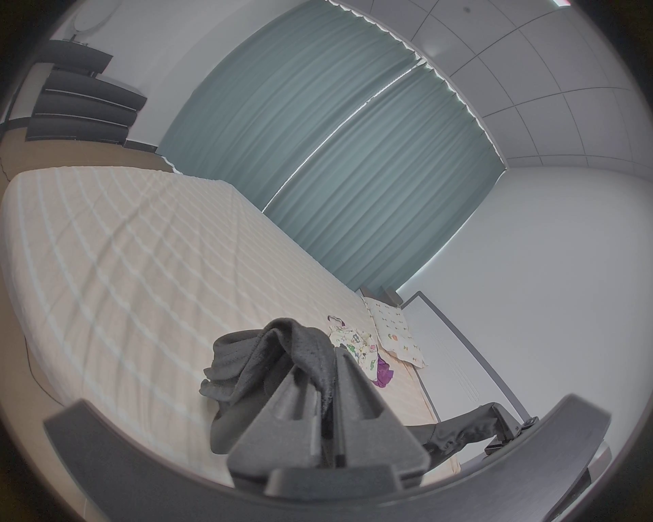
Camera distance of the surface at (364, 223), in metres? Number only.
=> 1.75
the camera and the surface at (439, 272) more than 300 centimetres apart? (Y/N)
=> N
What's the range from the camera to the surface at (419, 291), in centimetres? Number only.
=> 165
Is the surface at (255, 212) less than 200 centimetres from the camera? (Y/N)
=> Y
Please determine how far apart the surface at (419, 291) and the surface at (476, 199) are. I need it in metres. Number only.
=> 1.34
